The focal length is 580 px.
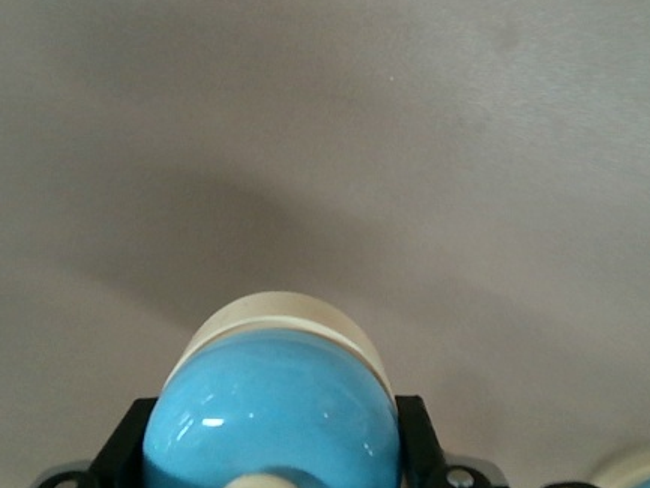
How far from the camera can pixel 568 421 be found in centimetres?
26.1

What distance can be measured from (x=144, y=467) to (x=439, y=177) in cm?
14.9

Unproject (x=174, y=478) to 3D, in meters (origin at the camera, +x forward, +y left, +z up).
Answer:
(0.126, 0.032, -0.050)

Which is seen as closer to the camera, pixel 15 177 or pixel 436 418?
pixel 15 177

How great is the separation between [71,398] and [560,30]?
0.861 feet

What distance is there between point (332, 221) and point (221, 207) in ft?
0.151

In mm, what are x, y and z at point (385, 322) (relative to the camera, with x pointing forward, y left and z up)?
(250, -25, -33)

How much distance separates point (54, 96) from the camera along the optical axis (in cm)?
22.7

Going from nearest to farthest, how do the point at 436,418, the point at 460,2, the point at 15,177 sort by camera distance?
the point at 460,2
the point at 15,177
the point at 436,418

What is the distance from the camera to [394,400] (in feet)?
0.477

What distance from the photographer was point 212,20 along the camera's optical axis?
0.701 ft

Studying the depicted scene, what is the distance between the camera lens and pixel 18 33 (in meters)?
0.219

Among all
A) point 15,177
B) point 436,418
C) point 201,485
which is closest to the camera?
point 201,485

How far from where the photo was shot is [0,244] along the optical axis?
0.250 meters

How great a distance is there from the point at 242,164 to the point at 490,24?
108 millimetres

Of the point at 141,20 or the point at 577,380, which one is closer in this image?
the point at 141,20

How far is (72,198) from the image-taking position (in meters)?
0.241

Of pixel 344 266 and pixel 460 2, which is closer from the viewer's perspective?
pixel 460 2

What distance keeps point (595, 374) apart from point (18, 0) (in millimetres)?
280

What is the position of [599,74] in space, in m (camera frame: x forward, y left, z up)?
(0.211, -0.101, 0.063)

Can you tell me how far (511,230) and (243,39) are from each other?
0.422ft

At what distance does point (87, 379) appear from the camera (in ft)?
0.884

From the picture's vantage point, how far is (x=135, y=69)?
22.1cm
